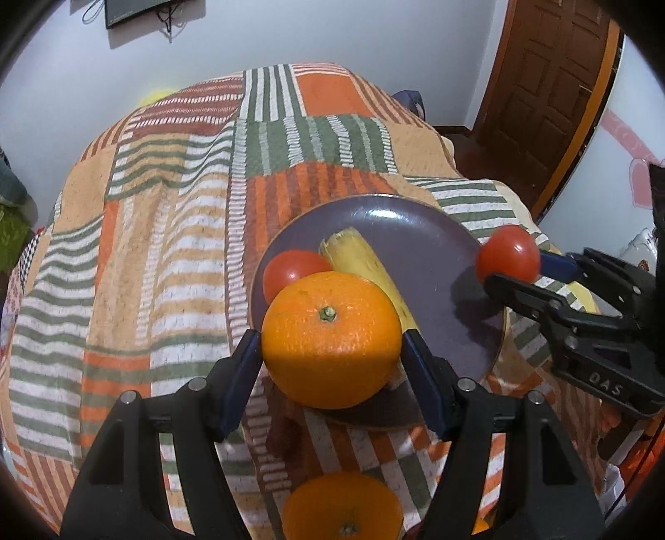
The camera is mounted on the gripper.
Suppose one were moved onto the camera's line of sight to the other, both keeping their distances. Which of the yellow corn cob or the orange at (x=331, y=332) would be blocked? The yellow corn cob
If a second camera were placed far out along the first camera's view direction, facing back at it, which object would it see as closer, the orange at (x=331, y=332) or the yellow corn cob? The yellow corn cob
